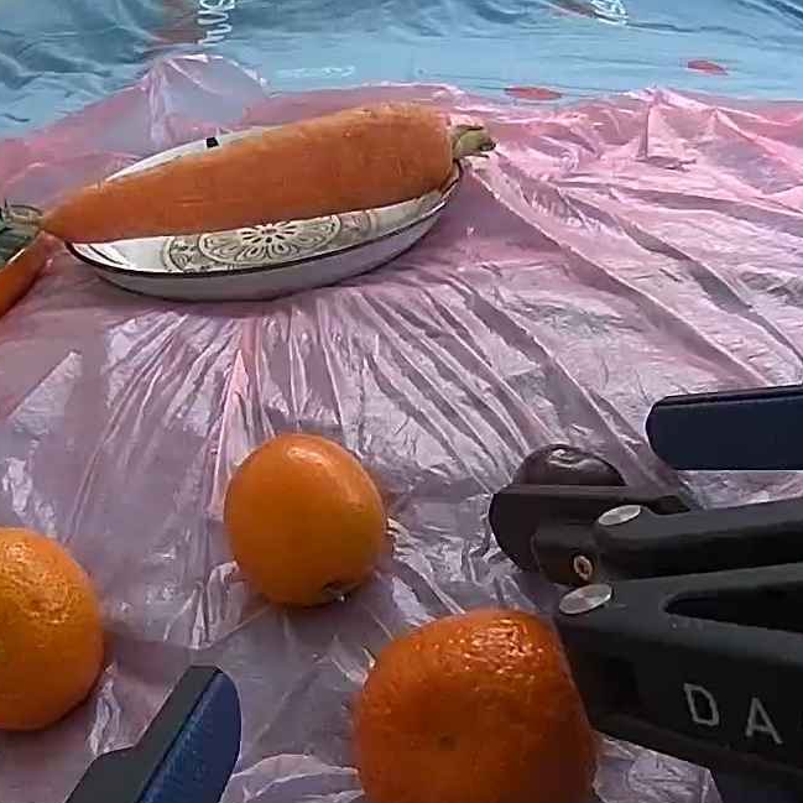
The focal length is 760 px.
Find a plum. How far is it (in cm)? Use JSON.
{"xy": [571, 462], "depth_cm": 17.0}
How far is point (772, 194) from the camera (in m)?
0.337
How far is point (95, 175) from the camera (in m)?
0.380
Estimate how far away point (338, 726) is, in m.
0.144
